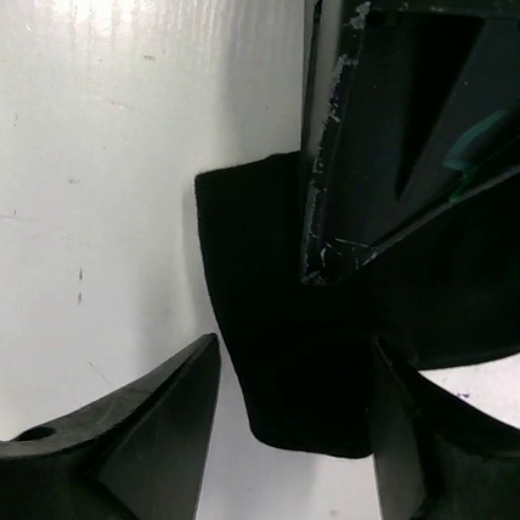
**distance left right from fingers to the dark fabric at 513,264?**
It's 0.079 metres to the right.

